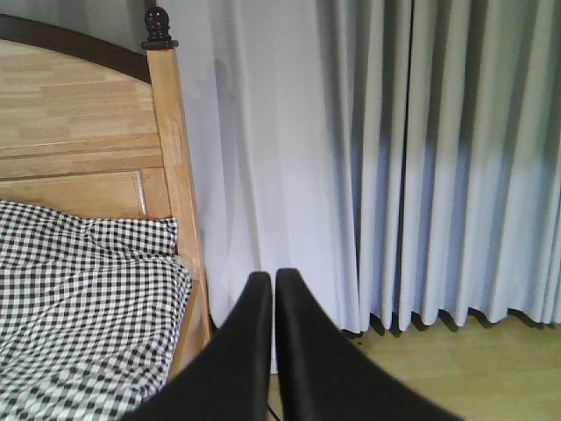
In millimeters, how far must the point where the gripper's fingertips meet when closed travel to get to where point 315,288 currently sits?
1263

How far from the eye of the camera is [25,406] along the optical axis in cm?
63.1

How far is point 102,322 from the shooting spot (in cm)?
88.6

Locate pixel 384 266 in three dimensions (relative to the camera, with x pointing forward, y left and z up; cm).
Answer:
(151.2, -38.9, -25.6)

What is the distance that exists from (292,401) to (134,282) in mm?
986

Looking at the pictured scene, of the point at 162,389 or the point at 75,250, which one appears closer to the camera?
the point at 162,389

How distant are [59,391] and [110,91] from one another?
71.2 cm

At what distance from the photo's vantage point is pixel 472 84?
1.37 metres

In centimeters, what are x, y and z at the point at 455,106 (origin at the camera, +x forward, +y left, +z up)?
(135.3, -56.5, 26.5)

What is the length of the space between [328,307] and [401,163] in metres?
0.51

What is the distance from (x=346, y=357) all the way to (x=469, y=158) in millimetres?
1480

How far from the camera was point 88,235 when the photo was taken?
1.13 meters

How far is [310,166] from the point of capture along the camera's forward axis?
1274 mm

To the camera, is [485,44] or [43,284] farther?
[485,44]

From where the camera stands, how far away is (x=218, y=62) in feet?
3.98

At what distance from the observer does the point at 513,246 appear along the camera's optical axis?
150.8 centimetres

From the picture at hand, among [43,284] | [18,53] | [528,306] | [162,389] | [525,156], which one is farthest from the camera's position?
[528,306]

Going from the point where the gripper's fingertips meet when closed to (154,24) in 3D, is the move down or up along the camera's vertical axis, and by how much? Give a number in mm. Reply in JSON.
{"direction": "up", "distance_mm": 432}

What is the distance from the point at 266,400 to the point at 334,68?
1.30m

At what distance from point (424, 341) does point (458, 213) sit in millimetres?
474

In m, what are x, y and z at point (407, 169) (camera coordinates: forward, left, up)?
(1.381, -0.427, 0.071)

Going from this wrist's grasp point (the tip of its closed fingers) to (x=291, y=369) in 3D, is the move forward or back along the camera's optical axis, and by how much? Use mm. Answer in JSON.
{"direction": "back", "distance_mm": 41}

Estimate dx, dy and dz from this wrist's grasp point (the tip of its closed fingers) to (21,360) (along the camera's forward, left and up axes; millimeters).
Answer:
(650, 441, -265)

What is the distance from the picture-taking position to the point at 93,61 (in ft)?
3.53

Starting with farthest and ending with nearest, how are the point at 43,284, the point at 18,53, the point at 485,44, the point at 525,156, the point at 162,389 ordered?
1. the point at 525,156
2. the point at 485,44
3. the point at 18,53
4. the point at 43,284
5. the point at 162,389

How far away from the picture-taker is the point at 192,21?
1.18 m

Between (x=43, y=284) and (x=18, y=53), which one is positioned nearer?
(x=43, y=284)
